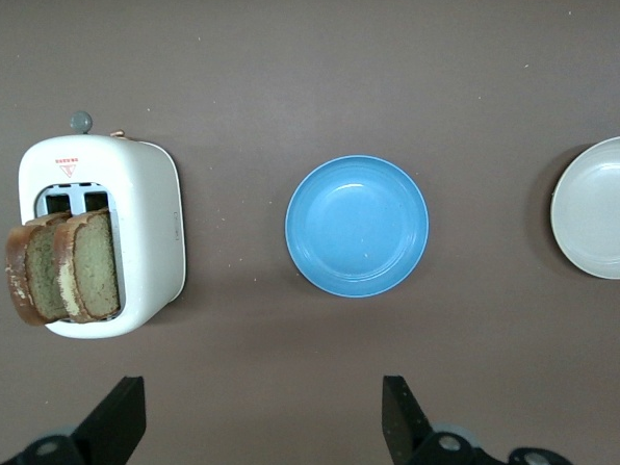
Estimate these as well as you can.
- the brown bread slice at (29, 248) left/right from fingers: Left by 22.7 centimeters.
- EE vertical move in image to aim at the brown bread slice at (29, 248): Up.
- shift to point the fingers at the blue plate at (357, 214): Right by 10.4 centimeters, then up by 5.2 centimeters.
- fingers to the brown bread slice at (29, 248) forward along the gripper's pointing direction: 20.2 centimeters.
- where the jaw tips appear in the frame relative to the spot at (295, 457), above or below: Above.
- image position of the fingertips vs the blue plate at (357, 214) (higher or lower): Lower.
